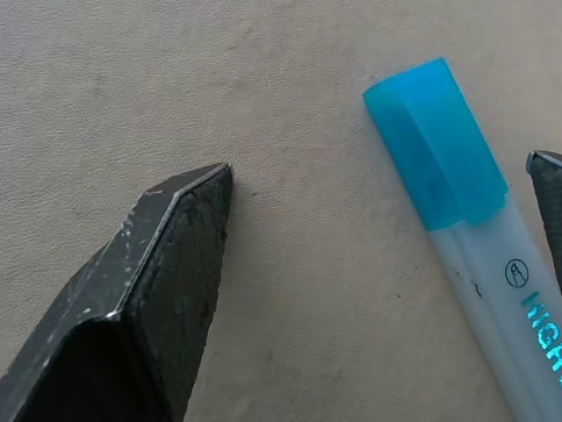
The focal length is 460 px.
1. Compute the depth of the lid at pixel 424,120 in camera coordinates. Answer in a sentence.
The z-distance from the camera to the lid at pixel 424,120 is 4.2 inches.
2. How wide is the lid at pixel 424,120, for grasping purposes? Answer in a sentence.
Measured across, the lid at pixel 424,120 comes to 0.8 inches.
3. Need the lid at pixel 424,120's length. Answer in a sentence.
The length of the lid at pixel 424,120 is about 1.5 inches.
